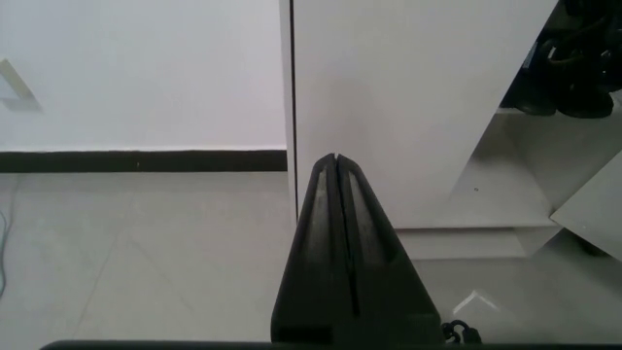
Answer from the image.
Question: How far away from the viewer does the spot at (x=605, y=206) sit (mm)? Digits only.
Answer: 421

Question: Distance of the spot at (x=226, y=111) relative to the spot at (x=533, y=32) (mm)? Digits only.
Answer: 471

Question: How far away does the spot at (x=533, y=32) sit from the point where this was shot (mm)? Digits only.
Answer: 260

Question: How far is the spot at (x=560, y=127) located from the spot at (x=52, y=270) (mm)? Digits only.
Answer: 890

